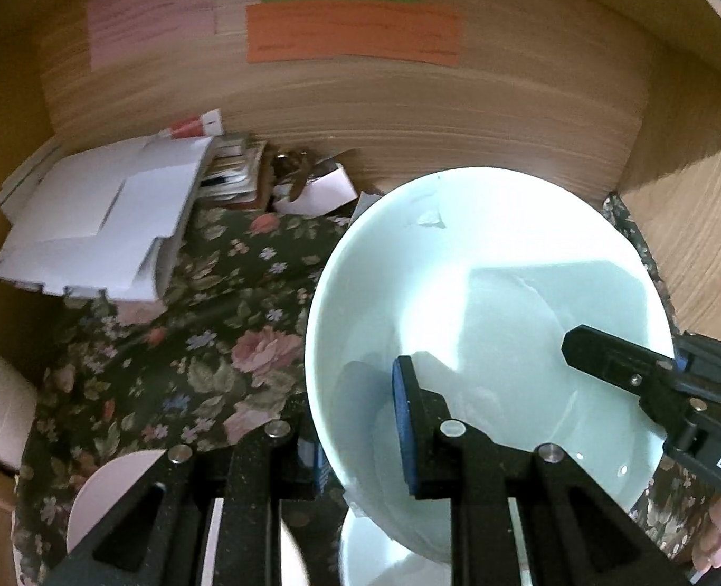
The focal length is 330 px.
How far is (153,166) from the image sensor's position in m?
0.197

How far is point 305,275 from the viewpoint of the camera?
0.315m

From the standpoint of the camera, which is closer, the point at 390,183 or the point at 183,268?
the point at 183,268

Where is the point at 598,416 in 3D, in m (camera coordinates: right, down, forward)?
(0.105, 0.056, 0.108)

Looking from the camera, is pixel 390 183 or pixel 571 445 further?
pixel 390 183

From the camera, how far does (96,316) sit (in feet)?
0.718

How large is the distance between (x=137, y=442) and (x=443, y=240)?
0.873ft

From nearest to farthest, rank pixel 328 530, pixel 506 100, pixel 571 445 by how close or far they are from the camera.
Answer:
pixel 571 445 → pixel 328 530 → pixel 506 100

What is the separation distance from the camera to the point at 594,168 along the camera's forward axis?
1.174ft

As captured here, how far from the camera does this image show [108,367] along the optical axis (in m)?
0.236

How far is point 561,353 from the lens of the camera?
0.132m

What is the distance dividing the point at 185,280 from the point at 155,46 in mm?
234

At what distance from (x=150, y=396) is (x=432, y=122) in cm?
38.2

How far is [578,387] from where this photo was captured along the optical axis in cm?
12.2

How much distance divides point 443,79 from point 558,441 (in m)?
0.324

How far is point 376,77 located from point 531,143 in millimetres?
210

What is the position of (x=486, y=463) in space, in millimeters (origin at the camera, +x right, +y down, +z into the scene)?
(28, 39, 62)

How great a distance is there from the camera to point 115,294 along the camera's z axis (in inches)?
6.35

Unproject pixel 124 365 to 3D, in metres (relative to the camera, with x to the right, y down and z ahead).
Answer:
(-0.220, 0.069, 0.239)

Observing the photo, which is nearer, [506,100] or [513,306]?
[513,306]

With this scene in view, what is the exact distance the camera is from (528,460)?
2.61 inches

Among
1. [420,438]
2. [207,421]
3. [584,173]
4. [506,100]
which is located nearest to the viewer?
[420,438]

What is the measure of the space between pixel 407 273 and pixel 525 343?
0.065 metres
